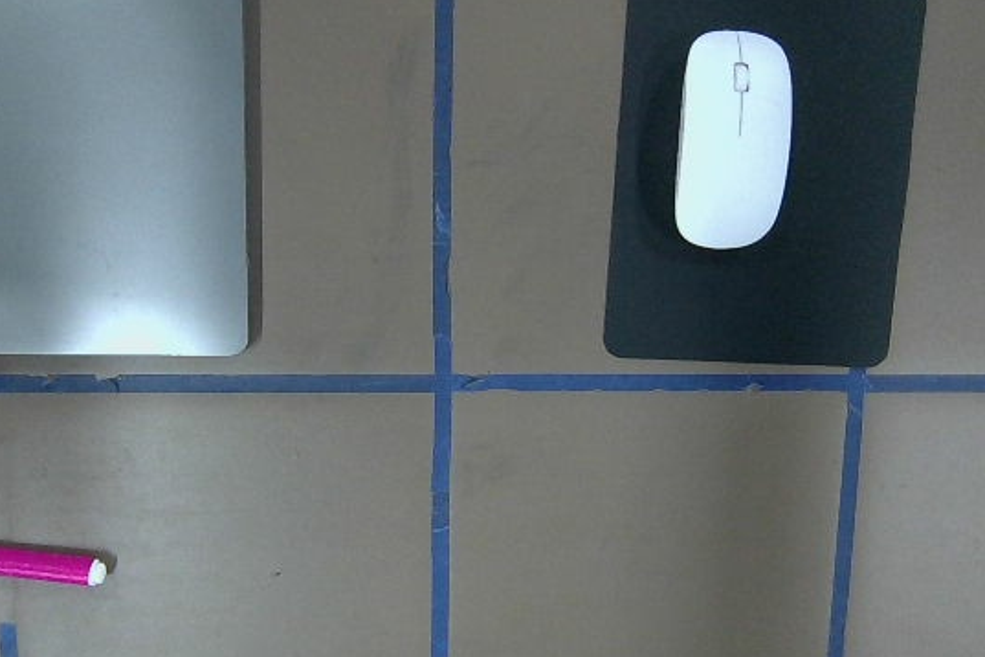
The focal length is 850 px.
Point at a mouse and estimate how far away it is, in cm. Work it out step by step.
Pixel: (736, 87)
Edge pixels: (726, 248), (743, 32)
Span in the image = sqrt((743 - 726)**2 + (248 - 32)**2) = 217 px
True span ~ 11.2 cm
Depth = focal length * true span / span in the image = 850 * 11.2 / 217 = 43.9 cm
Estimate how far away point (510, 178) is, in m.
0.466
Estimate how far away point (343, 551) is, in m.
0.491
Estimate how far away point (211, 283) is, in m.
0.461
